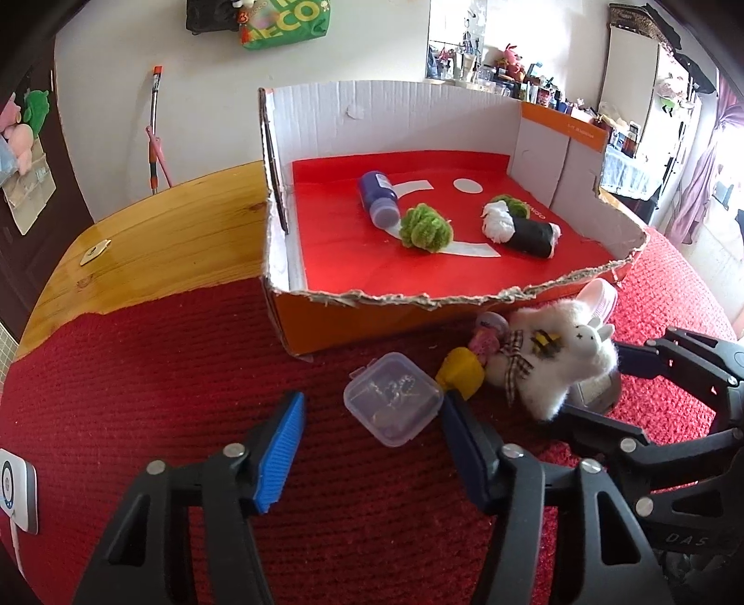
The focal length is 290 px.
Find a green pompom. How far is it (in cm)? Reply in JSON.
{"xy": [424, 227], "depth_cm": 17.2}
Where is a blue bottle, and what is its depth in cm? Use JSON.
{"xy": [378, 196], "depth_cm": 19.9}
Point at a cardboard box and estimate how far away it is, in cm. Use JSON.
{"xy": [556, 154], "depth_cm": 21.1}
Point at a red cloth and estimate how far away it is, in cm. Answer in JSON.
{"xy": [169, 379], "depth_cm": 12.7}
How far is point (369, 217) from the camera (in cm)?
21.5
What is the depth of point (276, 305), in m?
0.105
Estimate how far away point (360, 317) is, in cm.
11.5
